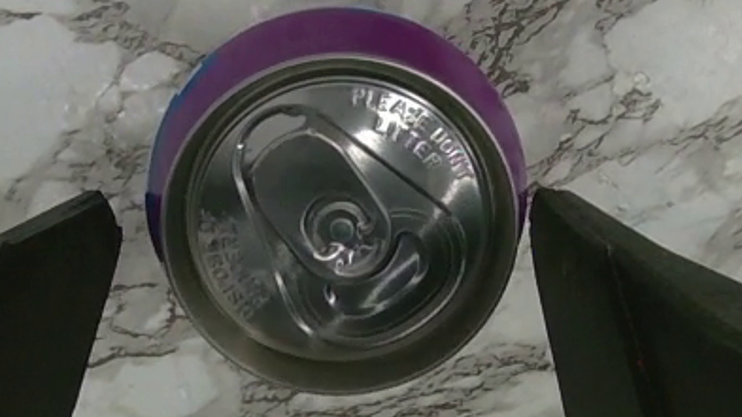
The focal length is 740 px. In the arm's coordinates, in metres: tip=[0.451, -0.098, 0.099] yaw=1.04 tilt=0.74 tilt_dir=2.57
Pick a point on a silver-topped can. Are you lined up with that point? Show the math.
Silver-topped can: pixel (337, 199)
Where the gripper would land if lowered straight down: (322, 205)
Error right in the picture ≈ 0.002 m
Error up in the picture ≈ 0.010 m
Picture right, in the arm's axes = (cos(yaw), sin(yaw)) = (cos(1.04), sin(1.04)) = (0.506, 0.862)
Picture up, in the arm's axes = (-sin(yaw), cos(yaw)) = (-0.862, 0.506)
Move = error right × picture right + error up × picture up = 0.002 × (0.506, 0.862) + 0.010 × (-0.862, 0.506) = (-0.008, 0.007) m
Target = tip + move = (0.451, -0.098) + (-0.008, 0.007) = (0.443, -0.091) m
Distance to move = √((-0.008)² + 0.007²) = 0.011 m
Lined up (within 0.02 m)? 0.011 < 0.02, so yes
